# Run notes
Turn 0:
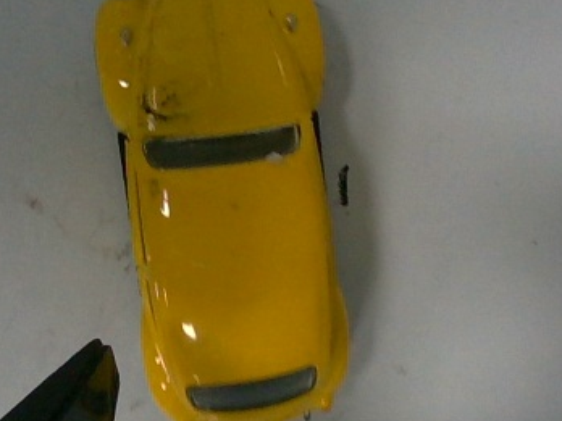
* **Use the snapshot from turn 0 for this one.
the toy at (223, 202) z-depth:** 0.121 m
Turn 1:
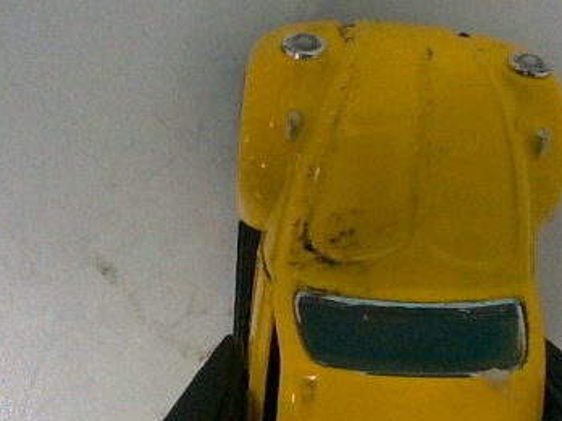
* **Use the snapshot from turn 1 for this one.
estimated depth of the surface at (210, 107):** 0.100 m
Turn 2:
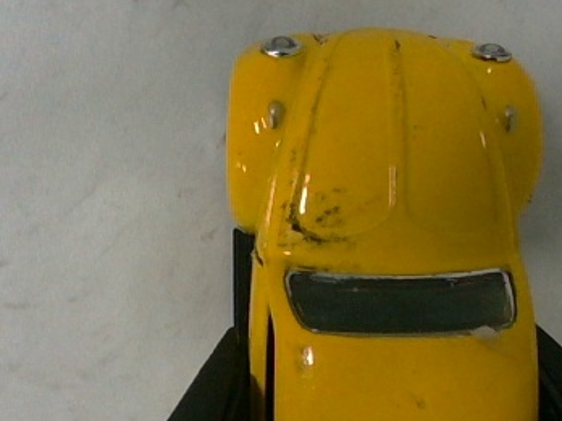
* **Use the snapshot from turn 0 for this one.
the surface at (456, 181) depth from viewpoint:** 0.168 m
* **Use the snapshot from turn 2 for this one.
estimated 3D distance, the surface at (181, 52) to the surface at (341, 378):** 0.058 m
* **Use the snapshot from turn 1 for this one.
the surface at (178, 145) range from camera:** 0.101 m
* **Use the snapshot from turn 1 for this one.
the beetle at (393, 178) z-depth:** 0.077 m
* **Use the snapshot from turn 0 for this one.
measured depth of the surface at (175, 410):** 0.130 m
